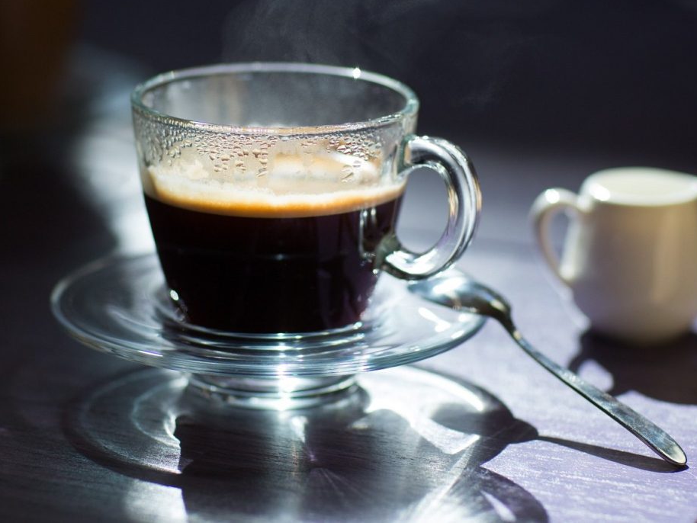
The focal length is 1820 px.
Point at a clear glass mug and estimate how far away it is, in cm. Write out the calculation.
Pixel: (288, 192)
Opposite edges: (140, 175), (478, 213)
Apparent span = √((478 − 140)² + (213 − 175)²) = 340 px
Physical span ≈ 10.3 cm
Depth = focal length × physical span / apparent span = 1820 × 10.3 / 340 = 55.1 cm
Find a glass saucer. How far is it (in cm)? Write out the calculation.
Pixel: (249, 360)
Opposite edges: (55, 316), (473, 335)
Apparent span = √((473 − 55)² + (335 − 316)²) = 418 px
Physical span ≈ 12.5 cm
Depth = focal length × physical span / apparent span = 1820 × 12.5 / 418 = 54.4 cm
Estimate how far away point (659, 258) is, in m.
0.588
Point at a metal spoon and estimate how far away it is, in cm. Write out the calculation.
Pixel: (500, 309)
Opposite edges: (432, 277), (684, 460)
Apparent span = √((684 − 432)² + (460 − 277)²) = 311 px
Physical span ≈ 9.7 cm
Depth = focal length × physical span / apparent span = 1820 × 9.7 / 311 = 56.8 cm
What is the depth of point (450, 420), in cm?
53.3
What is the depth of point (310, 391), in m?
0.543
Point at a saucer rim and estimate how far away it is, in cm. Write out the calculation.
Pixel: (263, 366)
Opposite edges: (54, 314), (471, 336)
Apparent span = √((471 − 54)² + (336 − 314)²) = 418 px
Physical span ≈ 12.2 cm
Depth = focal length × physical span / apparent span = 1820 × 12.2 / 418 = 53.1 cm
